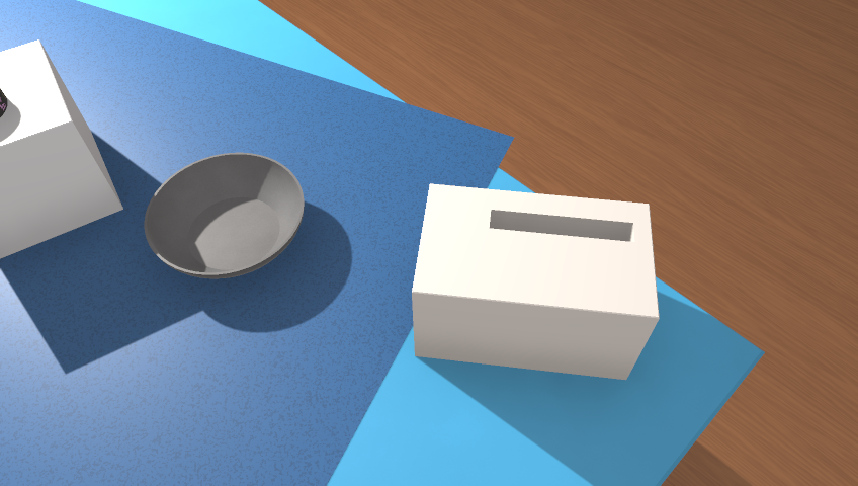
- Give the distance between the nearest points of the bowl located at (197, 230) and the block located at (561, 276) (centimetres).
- 8 centimeters.
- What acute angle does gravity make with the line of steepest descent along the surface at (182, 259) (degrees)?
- 46°.
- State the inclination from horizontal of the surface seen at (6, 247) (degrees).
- 90°.
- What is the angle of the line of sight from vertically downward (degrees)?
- 36°.
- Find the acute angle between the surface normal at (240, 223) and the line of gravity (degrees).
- 0°.
